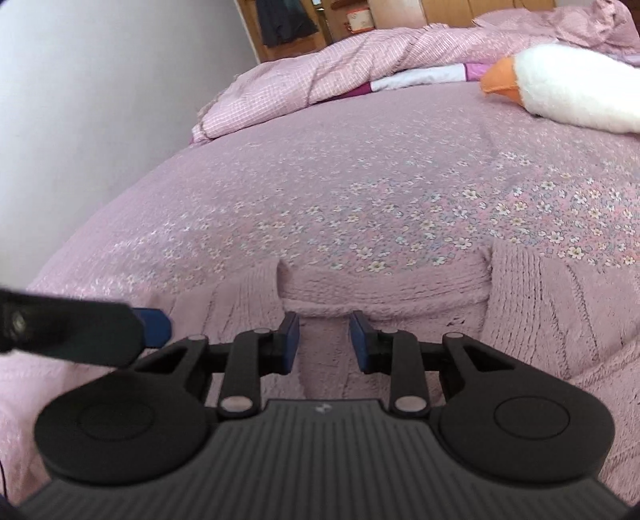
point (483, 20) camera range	75.2 cm
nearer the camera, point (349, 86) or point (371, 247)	point (371, 247)
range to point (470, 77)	63.6 cm
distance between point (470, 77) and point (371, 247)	72.2 cm
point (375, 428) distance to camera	4.9 cm
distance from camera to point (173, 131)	187.0 cm
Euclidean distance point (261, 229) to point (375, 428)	23.9 cm
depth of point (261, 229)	27.2 cm
